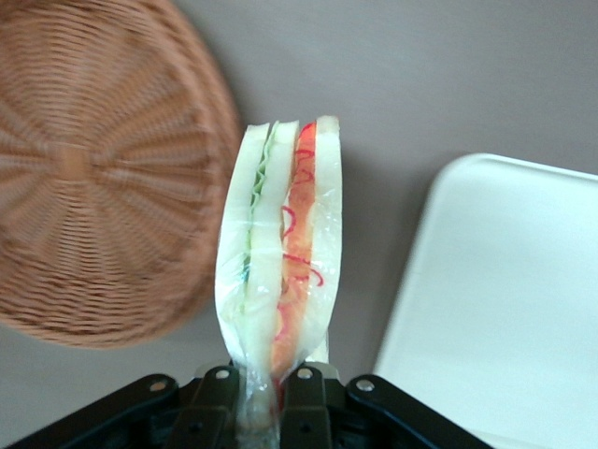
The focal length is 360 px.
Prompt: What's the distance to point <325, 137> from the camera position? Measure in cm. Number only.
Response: 16.3

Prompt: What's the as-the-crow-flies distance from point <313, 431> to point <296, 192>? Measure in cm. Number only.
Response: 8.6

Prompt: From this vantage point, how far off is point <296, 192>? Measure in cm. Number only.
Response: 14.4

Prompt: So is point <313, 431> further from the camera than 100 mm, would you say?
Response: No.

